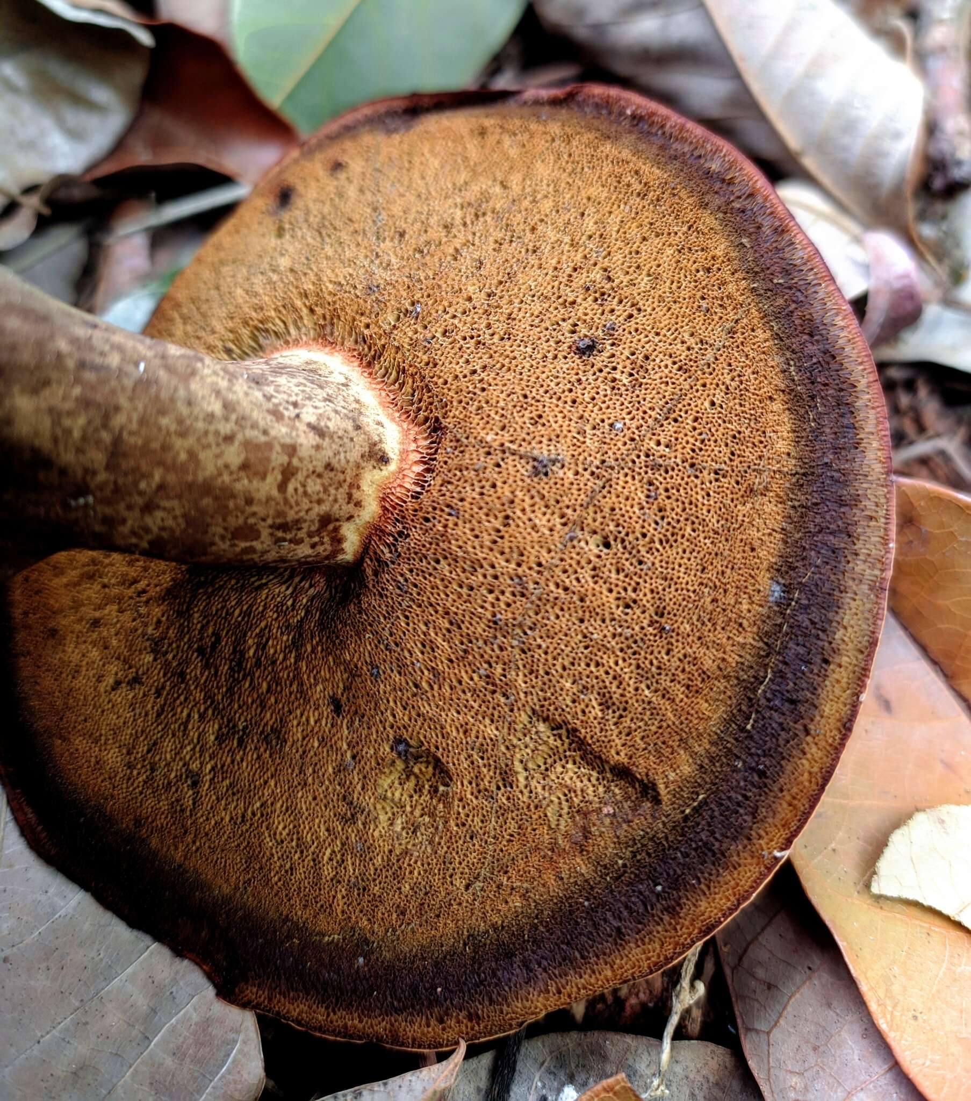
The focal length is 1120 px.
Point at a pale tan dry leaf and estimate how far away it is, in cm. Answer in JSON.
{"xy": [829, 234], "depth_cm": 13.0}
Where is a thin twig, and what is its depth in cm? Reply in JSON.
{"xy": [179, 209], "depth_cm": 14.2}
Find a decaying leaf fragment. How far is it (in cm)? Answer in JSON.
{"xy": [198, 115], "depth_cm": 13.8}
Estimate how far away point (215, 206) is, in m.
0.143
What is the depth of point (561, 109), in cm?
10.5
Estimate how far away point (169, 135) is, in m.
0.139
